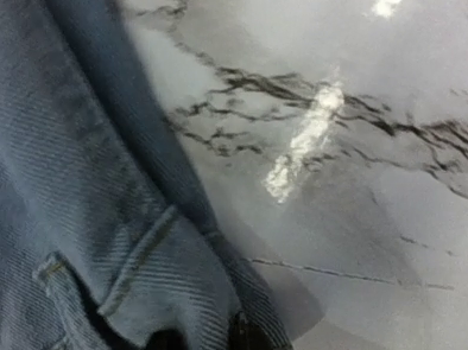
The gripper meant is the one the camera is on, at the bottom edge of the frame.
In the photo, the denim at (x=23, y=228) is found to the left of the gripper.
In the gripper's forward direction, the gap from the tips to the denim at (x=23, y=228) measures 4.3 centimetres.
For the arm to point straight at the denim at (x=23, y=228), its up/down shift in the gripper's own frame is 0.4 centimetres up.
